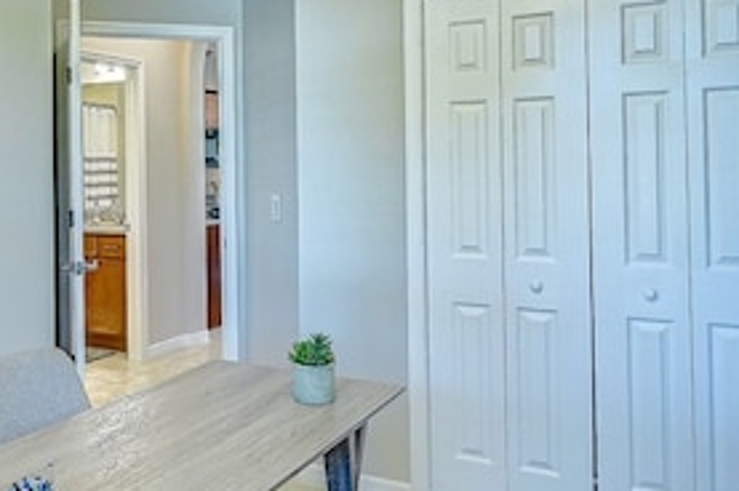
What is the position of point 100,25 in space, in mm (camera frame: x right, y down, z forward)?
(-1289, -1051, 3385)

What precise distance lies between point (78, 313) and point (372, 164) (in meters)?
1.31

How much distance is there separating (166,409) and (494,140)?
1.62m

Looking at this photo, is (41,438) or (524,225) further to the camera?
(524,225)

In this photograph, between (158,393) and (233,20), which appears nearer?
(158,393)

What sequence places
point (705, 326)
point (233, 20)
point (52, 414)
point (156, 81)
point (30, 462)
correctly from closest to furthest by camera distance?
point (30, 462) → point (52, 414) → point (705, 326) → point (233, 20) → point (156, 81)

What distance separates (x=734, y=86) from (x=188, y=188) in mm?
3785

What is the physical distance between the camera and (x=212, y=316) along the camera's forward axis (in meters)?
6.01

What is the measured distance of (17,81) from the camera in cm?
257

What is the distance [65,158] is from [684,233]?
7.98ft

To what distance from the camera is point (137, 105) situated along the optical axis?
4863mm

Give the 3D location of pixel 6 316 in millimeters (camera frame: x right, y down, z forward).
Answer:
(-1299, 252, 2597)

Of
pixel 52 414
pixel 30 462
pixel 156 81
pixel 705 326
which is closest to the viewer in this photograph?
pixel 30 462

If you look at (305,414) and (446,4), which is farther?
(446,4)

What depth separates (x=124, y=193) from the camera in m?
5.28

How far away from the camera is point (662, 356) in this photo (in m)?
2.77

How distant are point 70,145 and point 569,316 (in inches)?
80.6

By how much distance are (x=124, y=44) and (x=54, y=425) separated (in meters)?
3.61

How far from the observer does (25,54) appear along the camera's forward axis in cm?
259

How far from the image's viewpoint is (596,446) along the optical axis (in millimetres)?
2886

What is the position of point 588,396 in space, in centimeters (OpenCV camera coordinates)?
(72, 50, 287)

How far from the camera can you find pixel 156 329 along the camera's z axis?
17.1 feet

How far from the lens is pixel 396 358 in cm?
308
